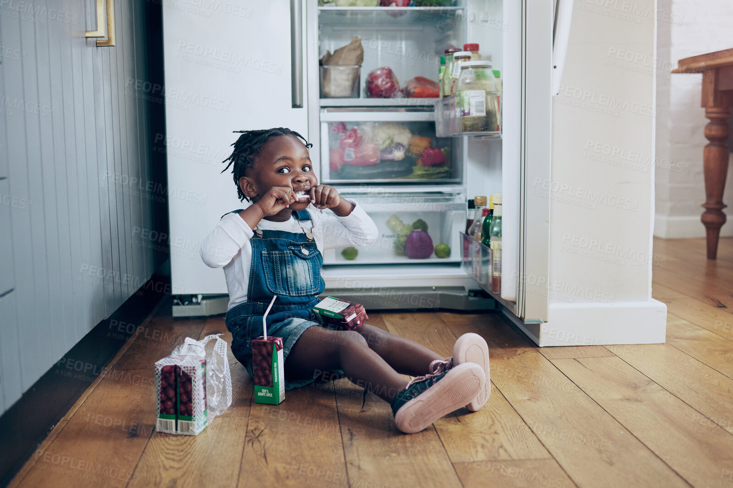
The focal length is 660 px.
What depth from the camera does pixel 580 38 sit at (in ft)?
5.96

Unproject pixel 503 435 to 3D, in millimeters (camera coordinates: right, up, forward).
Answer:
(267, -372, 1294)

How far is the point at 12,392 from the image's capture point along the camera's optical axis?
44.1 inches

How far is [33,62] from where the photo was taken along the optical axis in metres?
1.24

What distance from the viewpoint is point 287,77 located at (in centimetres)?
218

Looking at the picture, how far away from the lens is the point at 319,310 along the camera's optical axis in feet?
5.11

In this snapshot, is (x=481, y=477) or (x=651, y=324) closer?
(x=481, y=477)

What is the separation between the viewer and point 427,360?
1.48m

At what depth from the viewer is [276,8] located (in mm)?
2139

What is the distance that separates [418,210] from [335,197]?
930 mm

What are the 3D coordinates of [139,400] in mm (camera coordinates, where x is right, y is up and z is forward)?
(-514, -355, 1498)

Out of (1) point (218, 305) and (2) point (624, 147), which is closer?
(2) point (624, 147)

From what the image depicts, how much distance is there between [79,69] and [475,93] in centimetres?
105

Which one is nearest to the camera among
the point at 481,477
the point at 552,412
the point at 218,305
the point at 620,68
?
the point at 481,477

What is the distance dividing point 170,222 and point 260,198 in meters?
0.67

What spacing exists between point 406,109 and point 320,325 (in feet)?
3.92

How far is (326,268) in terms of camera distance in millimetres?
2428

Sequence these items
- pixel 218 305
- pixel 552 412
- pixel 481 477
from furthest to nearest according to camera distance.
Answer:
pixel 218 305 > pixel 552 412 > pixel 481 477

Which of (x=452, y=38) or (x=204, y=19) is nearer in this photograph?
(x=204, y=19)

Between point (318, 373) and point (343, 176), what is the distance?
115 cm

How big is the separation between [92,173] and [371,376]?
84cm

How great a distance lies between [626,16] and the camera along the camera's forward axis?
1.82 m

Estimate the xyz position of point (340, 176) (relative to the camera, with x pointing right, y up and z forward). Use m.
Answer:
(-0.10, 0.27, 2.60)
